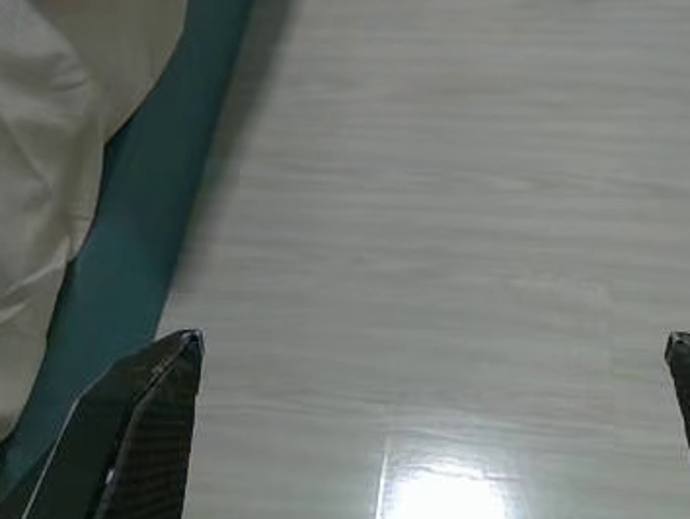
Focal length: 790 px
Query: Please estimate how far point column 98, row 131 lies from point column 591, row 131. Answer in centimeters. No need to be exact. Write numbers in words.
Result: Sixty-three centimetres
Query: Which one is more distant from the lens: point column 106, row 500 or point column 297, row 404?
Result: Point column 297, row 404
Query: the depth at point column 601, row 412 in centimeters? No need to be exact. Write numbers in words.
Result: Eighty-four centimetres
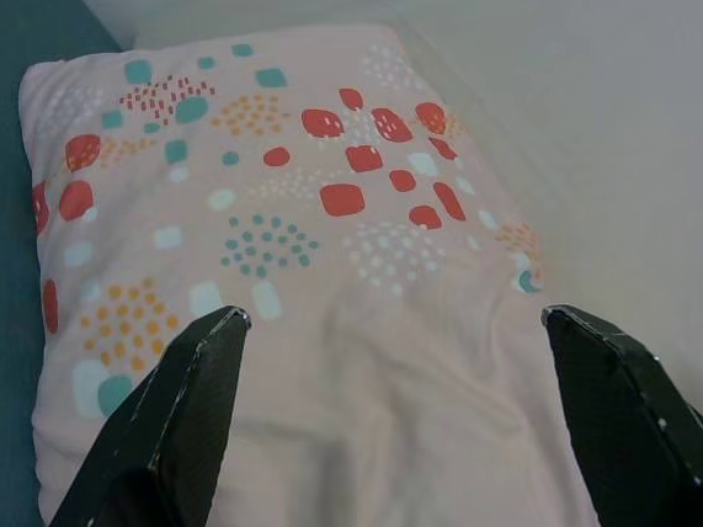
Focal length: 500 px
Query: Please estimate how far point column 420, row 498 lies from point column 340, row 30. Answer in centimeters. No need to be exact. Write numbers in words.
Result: Forty-three centimetres
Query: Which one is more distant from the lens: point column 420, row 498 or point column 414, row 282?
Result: Point column 414, row 282
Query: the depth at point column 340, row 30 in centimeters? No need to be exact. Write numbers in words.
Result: Fifty centimetres
